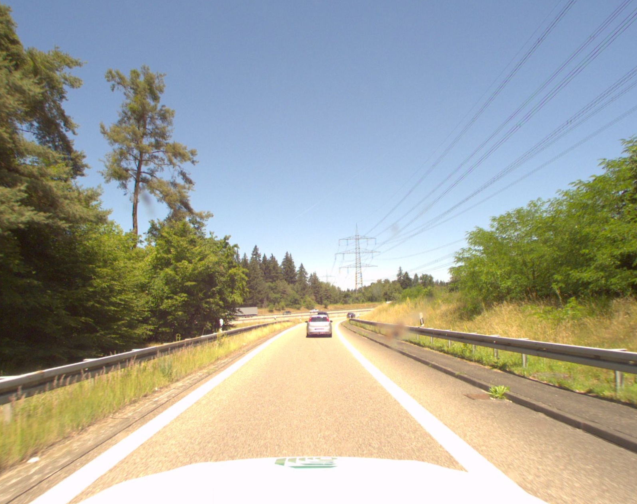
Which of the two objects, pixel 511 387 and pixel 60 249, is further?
pixel 60 249

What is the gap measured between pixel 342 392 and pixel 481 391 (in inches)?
106

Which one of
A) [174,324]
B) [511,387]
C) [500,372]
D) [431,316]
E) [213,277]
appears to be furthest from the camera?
[431,316]

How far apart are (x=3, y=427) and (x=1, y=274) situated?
27.8ft

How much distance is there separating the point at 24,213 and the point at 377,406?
347 inches

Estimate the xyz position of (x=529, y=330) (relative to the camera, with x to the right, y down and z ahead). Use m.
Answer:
(7.31, 2.73, 13.47)

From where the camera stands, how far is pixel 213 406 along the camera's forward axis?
606 centimetres

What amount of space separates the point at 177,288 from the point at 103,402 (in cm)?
1679

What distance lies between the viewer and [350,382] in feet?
27.2

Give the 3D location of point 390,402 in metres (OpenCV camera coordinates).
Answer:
(1.22, 2.53, 6.33)

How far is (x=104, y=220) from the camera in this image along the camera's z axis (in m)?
11.1

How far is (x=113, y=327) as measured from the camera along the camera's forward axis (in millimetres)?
12973

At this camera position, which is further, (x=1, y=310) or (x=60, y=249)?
(x=60, y=249)

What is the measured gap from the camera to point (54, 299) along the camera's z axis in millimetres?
11701

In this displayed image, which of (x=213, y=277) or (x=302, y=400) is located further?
(x=213, y=277)

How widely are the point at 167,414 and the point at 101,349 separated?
929 centimetres

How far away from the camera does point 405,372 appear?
973 cm

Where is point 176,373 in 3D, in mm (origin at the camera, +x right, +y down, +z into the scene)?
(-3281, 2768, 8476)

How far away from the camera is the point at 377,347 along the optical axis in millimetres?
17223

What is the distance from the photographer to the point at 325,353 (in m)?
14.4

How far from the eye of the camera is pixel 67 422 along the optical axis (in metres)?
4.54

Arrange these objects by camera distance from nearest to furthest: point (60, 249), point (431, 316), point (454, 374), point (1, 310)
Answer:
point (454, 374) < point (1, 310) < point (60, 249) < point (431, 316)

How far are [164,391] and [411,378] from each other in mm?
5475
